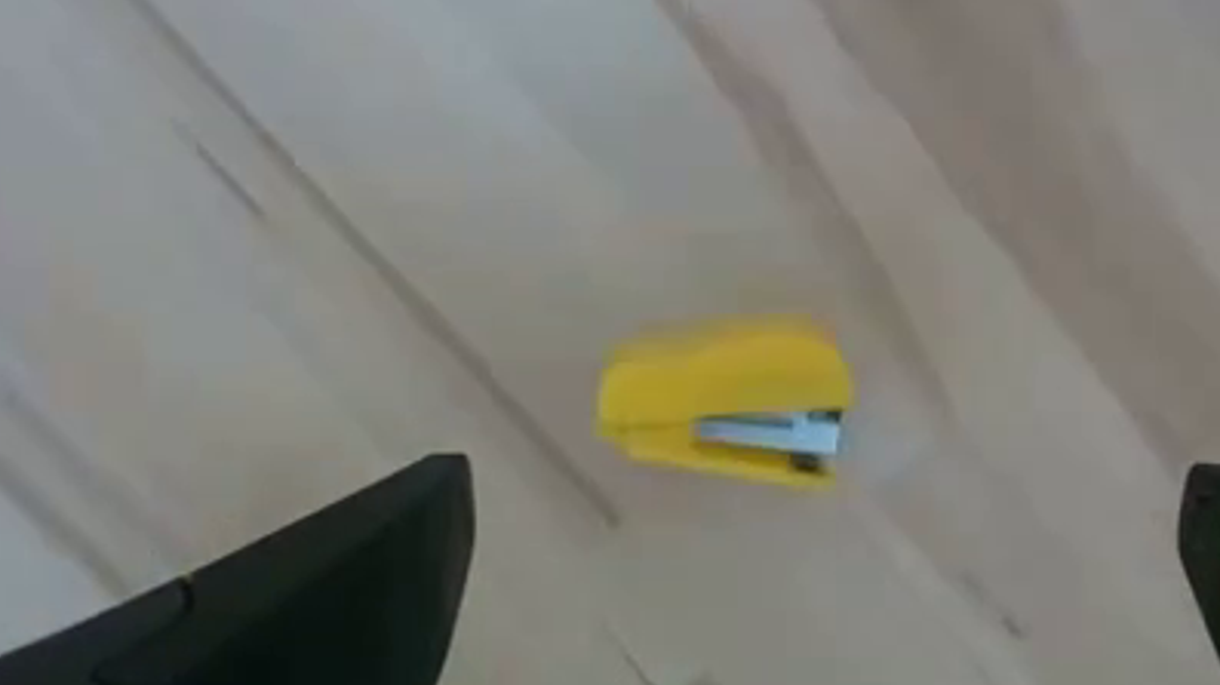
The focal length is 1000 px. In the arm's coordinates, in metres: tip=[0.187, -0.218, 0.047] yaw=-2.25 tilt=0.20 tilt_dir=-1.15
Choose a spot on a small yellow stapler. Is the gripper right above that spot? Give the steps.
Small yellow stapler: at (723, 400)
Where the gripper would land: (780, 402)
Error right in the picture ≈ -0.008 m
Error up in the picture ≈ 0.001 m
Picture right, in the arm's axes = (cos(yaw), sin(yaw)) = (cos(-2.25), sin(-2.25)) = (-0.628, -0.778)
Picture up, in the arm's axes = (-sin(yaw), cos(yaw)) = (0.778, -0.628)
Move = error right * picture right + error up * picture up = -0.008 * (-0.628, -0.778) + 0.001 * (0.778, -0.628) = (0.006, 0.006) m
Target = tip + move = (0.187, -0.218) + (0.006, 0.006) = (0.193, -0.212) m
Distance to move = sqrt(0.006^2 + 0.006^2) = 0.008 m
Lined up (within 0.02 m)? 0.008 < 0.02, so yes
